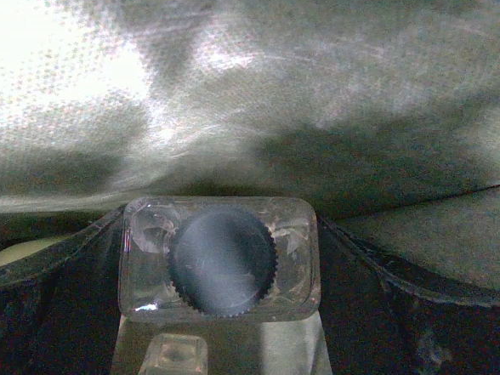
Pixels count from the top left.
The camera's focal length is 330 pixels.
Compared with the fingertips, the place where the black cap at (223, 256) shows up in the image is lower.
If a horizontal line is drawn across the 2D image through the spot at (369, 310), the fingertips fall above it.
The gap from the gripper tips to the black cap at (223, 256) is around 0.05 metres.
